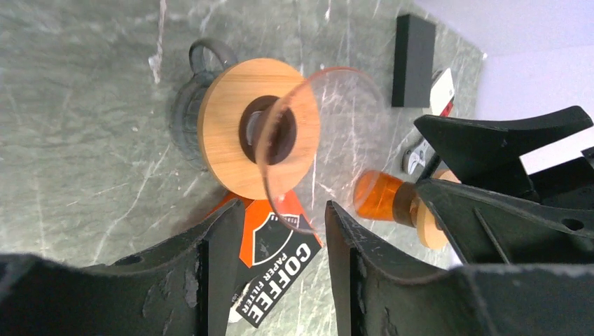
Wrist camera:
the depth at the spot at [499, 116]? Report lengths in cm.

83.5 cm

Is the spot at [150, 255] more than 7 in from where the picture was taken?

no

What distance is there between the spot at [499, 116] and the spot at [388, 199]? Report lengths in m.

0.583 m

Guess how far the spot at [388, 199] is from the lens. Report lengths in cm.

48.1 cm

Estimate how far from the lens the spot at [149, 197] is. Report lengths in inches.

12.1 in

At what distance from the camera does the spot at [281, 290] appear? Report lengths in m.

0.377 m

